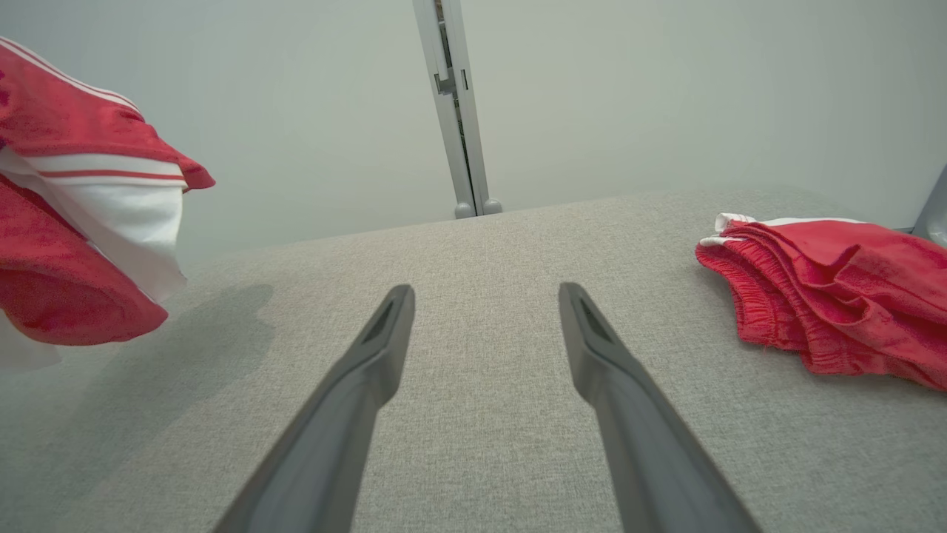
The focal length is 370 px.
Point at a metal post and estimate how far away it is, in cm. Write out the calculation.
Pixel: (455, 111)
Endpoints: (436, 110), (475, 102)
Apparent size = sqrt((475 - 436)**2 + (110 - 102)**2) = 40 px
Physical size ~ 7.7 cm
Depth = focal length * physical size / apparent size = 370 * 7.7 / 40 = 71.2 cm
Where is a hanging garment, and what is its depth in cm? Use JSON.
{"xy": [82, 223], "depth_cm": 21.0}
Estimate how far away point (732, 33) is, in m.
0.607
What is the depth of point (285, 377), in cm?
27.6
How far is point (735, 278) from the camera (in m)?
0.250
